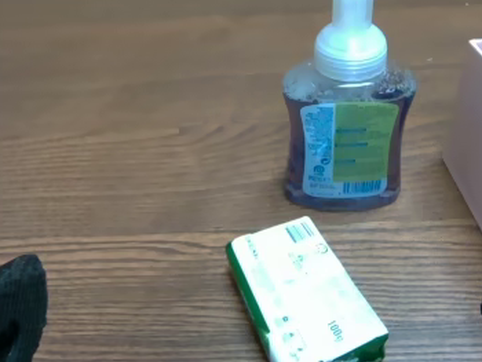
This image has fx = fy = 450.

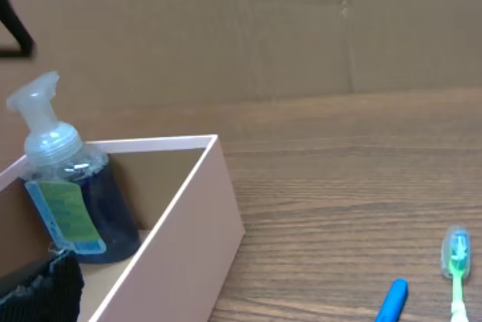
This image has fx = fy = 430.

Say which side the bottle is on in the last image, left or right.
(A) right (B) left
(B)
